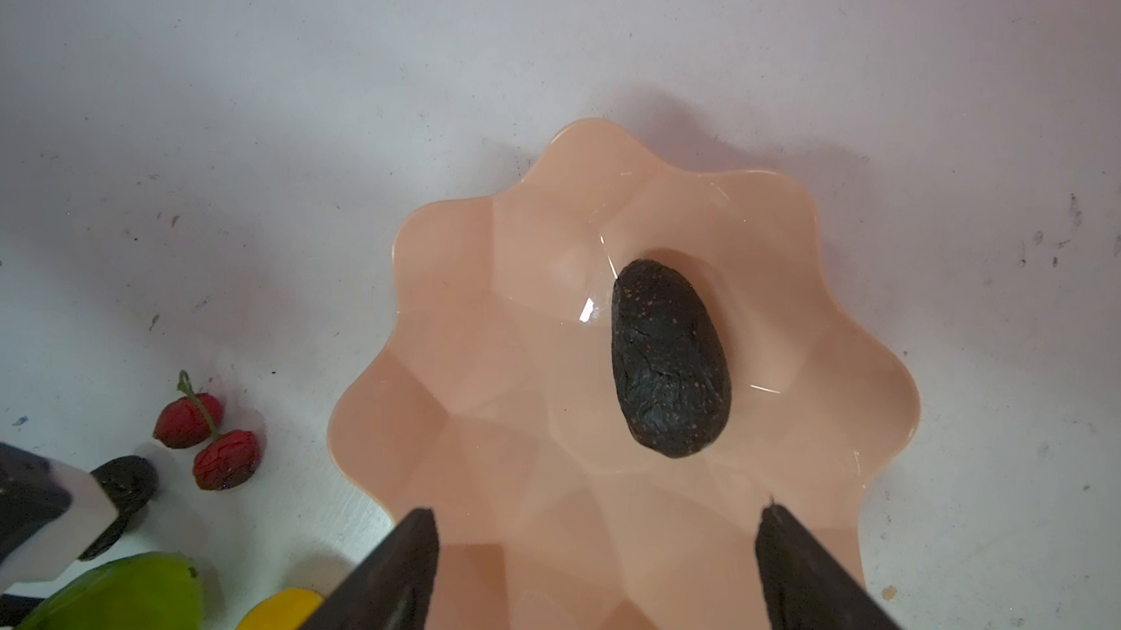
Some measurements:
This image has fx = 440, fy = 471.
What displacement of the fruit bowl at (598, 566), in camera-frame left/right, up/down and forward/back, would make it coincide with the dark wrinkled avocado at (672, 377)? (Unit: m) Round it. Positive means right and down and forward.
[0.03, -0.10, -0.03]
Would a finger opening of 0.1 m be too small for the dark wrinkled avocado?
No.
